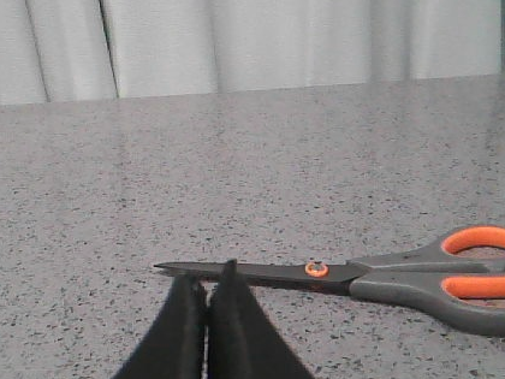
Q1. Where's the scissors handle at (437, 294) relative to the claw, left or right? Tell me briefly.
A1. Looks like right.

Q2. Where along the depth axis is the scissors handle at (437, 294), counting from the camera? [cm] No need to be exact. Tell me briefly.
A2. Close to 26 cm.

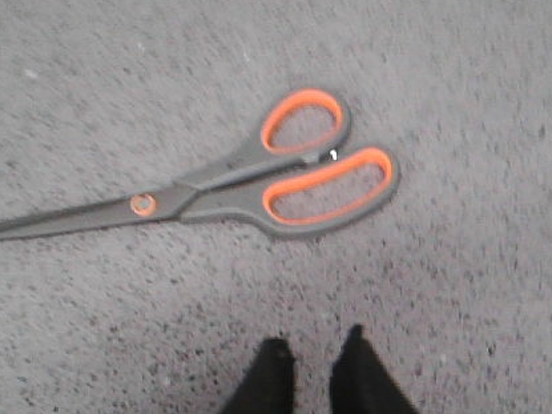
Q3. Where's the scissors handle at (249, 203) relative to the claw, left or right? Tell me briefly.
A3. Looks like left.

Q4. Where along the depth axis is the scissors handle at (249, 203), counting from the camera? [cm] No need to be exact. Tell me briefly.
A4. Close to 30 cm.

